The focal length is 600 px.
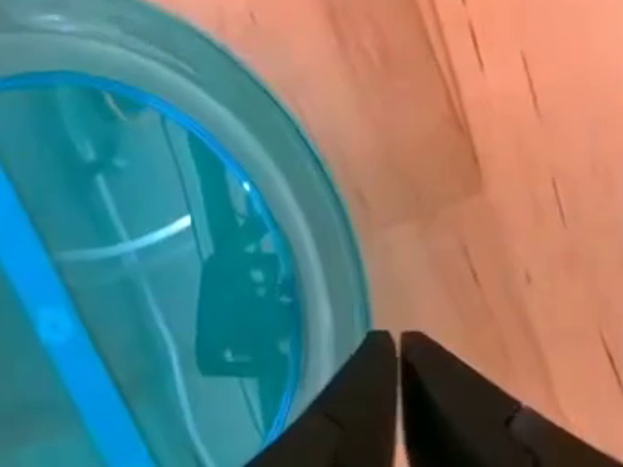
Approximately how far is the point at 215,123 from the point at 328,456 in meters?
0.095

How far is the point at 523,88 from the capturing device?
13.0cm

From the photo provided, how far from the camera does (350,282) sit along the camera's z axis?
0.454ft

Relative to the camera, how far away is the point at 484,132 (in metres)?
0.132

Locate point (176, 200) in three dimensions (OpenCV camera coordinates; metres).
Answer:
(-0.031, -0.008, 0.142)

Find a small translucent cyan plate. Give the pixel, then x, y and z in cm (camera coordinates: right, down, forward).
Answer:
(43, 266), at (-6.5, 0.8, 14.8)

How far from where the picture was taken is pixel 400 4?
5.26 inches

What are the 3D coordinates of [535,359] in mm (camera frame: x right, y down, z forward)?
(52, 29, 133)

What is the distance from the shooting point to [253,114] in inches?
5.44

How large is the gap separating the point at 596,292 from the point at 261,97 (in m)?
0.088

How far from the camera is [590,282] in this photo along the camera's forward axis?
13.0cm

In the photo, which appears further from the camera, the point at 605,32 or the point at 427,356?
the point at 605,32

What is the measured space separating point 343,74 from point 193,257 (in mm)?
55

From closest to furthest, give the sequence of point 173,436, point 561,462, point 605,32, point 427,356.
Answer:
1. point 561,462
2. point 427,356
3. point 605,32
4. point 173,436

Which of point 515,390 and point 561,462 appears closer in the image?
point 561,462

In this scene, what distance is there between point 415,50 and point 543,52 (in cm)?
2.8

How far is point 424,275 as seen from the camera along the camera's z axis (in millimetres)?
136

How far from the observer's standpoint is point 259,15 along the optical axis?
13.9 centimetres
